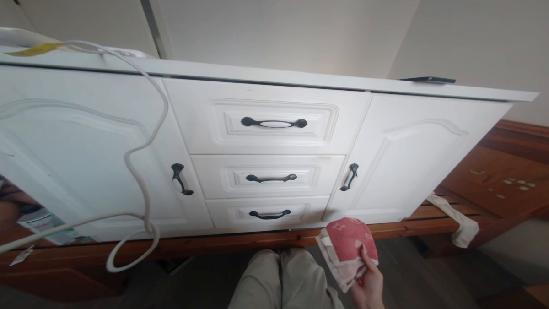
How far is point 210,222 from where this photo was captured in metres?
0.542

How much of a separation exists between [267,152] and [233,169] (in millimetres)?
114

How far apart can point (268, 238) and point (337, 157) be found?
0.531m

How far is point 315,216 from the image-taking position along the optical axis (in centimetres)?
55.4

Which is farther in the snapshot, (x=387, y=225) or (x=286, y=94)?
(x=387, y=225)

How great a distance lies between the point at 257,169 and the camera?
1.301 ft

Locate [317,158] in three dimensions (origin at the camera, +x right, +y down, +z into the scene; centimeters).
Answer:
(11.8, 1.2, 37.7)

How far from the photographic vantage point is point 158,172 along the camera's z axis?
1.247ft

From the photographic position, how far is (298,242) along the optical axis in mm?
632

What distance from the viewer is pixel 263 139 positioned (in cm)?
33.3

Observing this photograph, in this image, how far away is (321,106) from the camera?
28.5 cm

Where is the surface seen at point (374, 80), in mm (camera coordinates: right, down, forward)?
(194, -190, 249)

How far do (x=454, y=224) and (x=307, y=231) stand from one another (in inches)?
31.53

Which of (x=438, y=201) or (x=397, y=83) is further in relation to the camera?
(x=438, y=201)

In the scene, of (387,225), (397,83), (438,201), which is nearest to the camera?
(397,83)

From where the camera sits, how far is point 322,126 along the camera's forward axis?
0.319 m

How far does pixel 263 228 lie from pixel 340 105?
62.4 centimetres

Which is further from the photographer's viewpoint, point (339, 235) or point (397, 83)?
point (339, 235)

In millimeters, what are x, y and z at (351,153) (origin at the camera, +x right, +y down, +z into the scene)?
(211, -5, 370)

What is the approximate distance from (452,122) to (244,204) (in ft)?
2.206

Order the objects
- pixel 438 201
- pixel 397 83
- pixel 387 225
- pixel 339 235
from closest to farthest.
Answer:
1. pixel 397 83
2. pixel 339 235
3. pixel 387 225
4. pixel 438 201

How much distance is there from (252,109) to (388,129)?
337 millimetres

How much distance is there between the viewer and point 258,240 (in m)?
0.605
